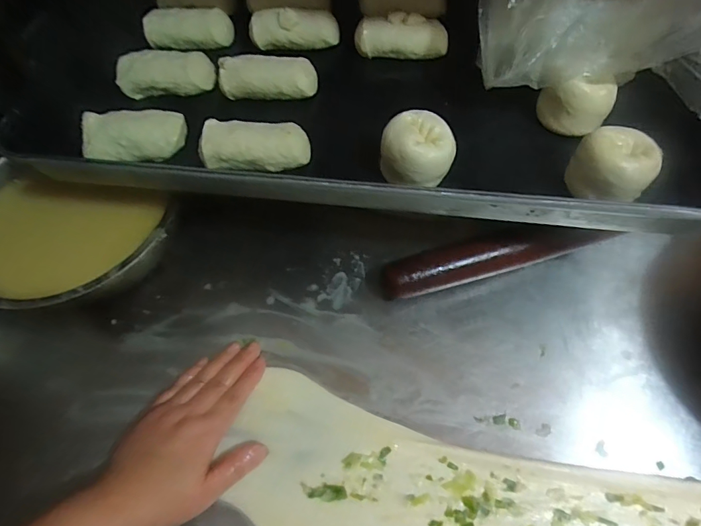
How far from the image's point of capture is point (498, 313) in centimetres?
41.8

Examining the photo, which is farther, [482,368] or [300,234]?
[300,234]

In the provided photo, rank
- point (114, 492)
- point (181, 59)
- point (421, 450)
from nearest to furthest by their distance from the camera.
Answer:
point (114, 492), point (421, 450), point (181, 59)

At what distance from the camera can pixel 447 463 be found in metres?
0.35

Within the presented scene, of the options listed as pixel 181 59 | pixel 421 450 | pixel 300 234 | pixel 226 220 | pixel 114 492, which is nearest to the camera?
pixel 114 492

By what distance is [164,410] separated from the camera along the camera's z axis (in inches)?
14.13

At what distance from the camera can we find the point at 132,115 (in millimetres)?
387

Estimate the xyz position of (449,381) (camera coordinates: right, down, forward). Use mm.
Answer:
(89, 107, 389)

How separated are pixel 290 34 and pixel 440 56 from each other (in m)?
0.16

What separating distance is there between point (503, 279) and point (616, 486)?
0.19 metres

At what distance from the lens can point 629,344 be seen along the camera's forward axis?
40.2cm

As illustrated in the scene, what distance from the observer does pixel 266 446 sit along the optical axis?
0.36 m

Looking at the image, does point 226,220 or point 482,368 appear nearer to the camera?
point 482,368

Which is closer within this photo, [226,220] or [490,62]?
[490,62]

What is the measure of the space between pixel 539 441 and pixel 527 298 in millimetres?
132

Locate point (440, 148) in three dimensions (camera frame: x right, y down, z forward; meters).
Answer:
(0.070, -0.089, 0.334)

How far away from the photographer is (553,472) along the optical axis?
0.35 m

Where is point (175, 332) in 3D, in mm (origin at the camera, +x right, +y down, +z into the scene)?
(-173, 69, 427)

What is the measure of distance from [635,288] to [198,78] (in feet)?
1.57

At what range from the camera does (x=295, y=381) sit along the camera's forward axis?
1.273 feet

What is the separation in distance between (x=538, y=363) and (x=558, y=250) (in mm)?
126

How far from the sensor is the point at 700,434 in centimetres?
35.9

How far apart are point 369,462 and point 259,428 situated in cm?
9.6
